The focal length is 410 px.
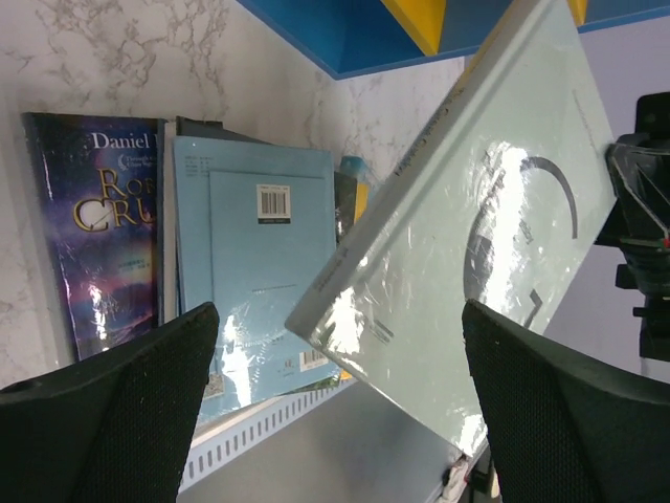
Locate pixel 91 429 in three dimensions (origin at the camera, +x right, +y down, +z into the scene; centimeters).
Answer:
(-4.6, 3.2, 7.4)

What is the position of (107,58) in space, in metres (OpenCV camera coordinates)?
(-0.178, -0.148, 0.307)

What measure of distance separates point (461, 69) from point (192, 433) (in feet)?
2.752

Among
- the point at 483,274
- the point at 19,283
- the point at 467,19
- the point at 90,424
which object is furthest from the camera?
the point at 467,19

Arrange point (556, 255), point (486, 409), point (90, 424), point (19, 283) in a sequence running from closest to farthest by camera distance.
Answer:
1. point (90, 424)
2. point (486, 409)
3. point (556, 255)
4. point (19, 283)

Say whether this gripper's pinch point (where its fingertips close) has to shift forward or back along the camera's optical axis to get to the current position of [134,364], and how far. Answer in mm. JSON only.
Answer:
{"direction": "back", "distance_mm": 60}

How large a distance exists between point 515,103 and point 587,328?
0.721 metres

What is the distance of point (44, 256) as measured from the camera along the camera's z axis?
0.947 feet

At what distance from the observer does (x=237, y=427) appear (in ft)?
1.457

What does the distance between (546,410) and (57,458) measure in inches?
3.57

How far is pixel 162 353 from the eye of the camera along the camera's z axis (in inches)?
4.03

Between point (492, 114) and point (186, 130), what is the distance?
0.223m

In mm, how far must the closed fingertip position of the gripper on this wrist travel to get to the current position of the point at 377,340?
33

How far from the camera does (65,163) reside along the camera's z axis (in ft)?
0.906

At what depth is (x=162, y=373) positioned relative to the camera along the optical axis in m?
0.102

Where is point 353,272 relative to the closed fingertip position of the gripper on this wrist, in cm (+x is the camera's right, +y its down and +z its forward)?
(0.6, -1.1, 1.0)

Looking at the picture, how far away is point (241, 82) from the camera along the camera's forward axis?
40.4 centimetres

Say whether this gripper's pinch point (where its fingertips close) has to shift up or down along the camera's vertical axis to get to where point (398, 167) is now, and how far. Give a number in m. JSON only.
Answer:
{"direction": "up", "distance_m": 0.056}

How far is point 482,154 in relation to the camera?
18.8cm

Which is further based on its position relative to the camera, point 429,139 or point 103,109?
point 103,109

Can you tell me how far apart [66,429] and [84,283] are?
0.265m

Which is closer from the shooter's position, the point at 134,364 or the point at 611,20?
the point at 134,364

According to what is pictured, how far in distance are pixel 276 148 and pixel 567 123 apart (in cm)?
21.7

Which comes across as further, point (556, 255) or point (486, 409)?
point (556, 255)

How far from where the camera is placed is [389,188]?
174 mm

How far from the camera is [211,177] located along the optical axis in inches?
12.13

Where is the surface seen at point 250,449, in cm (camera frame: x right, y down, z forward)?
(-10.3, 22.3, 46.3)
